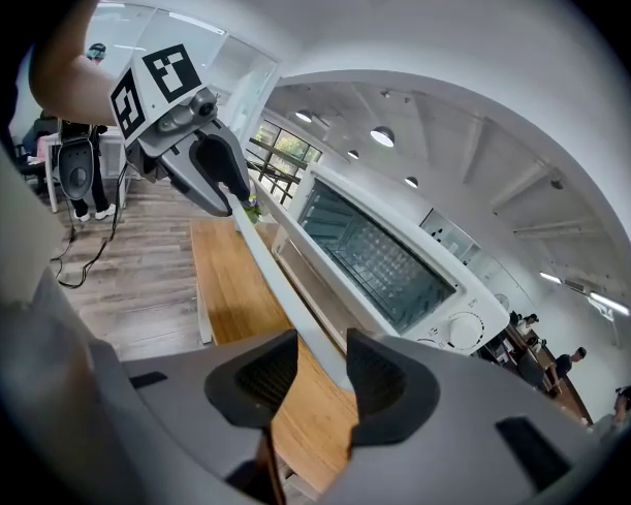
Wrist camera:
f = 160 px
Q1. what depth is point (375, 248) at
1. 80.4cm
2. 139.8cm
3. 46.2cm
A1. 3.

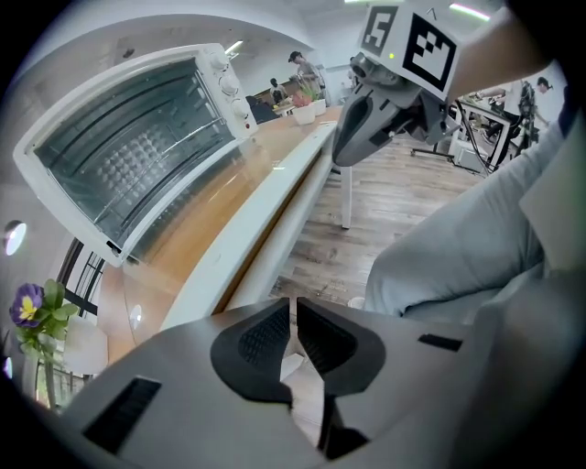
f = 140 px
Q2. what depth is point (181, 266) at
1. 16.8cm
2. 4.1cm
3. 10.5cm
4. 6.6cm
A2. 3.

